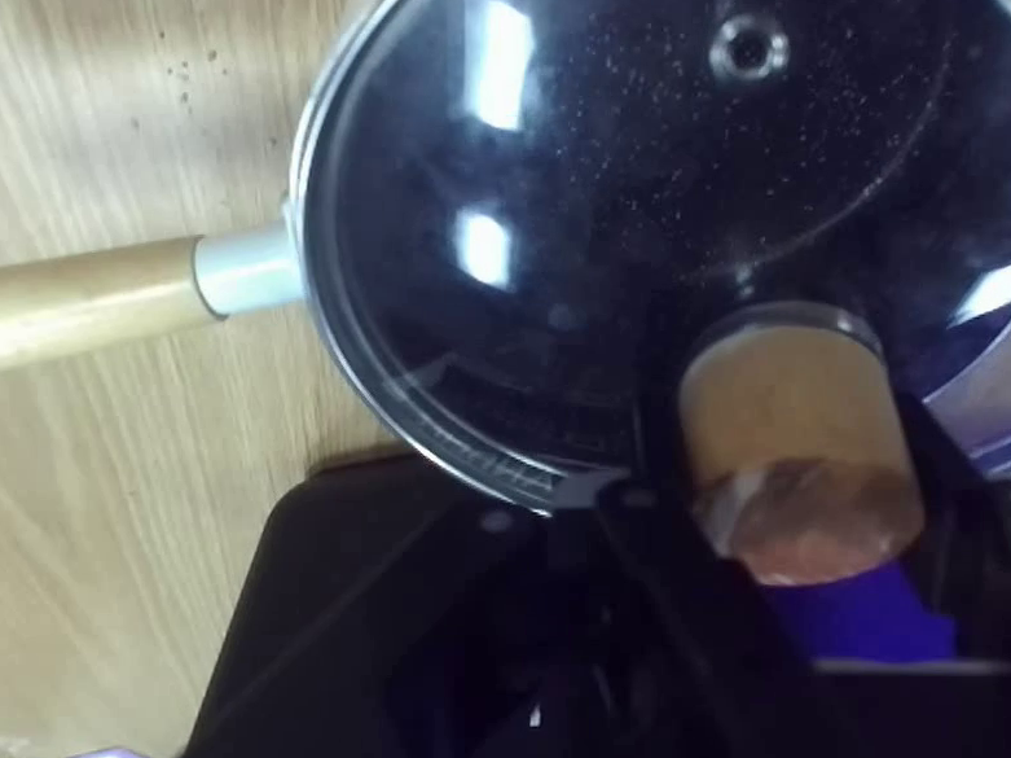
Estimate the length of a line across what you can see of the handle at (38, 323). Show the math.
Physical span ≈ 2.5 cm
Edges: (28, 265), (45, 361)
Span in pixels = √((45 − 28)² + (361 − 265)²) = 97 px
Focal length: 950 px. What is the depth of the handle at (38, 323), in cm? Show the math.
Distance = focal length × physical span ÷ span in pixels = 950 × 2.5 ÷ 97 = 24.5 cm
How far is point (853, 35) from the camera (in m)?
0.153
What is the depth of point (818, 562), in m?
0.153
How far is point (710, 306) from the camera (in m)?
0.182
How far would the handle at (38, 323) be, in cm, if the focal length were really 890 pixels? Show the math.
Distance = focal length × physical span ÷ span in pixels = 890 × 2.5 ÷ 97 = 22.9 cm
